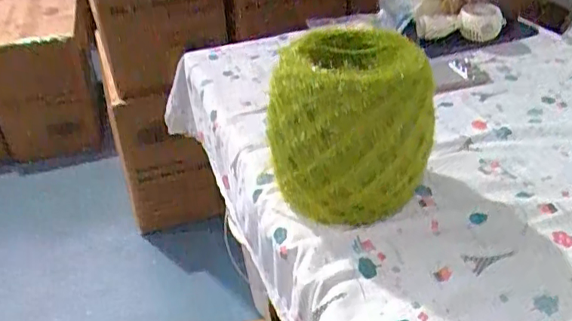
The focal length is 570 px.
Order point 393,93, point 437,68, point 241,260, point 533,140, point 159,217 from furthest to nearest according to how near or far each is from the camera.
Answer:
1. point 159,217
2. point 241,260
3. point 437,68
4. point 533,140
5. point 393,93

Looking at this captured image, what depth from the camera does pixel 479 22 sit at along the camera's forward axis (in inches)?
35.26

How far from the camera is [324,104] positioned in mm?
491

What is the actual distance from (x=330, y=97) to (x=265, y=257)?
227 mm

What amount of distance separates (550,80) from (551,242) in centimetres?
36.2

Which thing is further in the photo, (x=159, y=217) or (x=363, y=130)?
(x=159, y=217)

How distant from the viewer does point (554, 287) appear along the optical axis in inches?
19.18

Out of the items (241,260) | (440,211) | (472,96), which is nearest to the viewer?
(440,211)

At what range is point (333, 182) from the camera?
1.699 ft

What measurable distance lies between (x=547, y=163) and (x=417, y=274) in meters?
0.245

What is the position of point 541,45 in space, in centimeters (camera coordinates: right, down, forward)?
(41.0, -18.5, 91.2)

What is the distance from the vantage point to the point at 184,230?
5.699ft

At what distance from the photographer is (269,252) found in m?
0.601

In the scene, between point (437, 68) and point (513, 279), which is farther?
point (437, 68)

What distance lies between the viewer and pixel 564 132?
69.0 cm

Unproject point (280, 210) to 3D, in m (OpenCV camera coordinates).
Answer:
(-0.006, 0.053, 0.595)

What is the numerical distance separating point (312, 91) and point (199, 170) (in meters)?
1.093

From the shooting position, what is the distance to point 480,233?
21.58 inches

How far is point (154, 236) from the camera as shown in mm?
1827

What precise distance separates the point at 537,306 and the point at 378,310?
0.132 m

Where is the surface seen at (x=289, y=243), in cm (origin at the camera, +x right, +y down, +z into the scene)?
(0.3, 8.1, 55.7)

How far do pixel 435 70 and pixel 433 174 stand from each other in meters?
0.286

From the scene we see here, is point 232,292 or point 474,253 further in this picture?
point 232,292
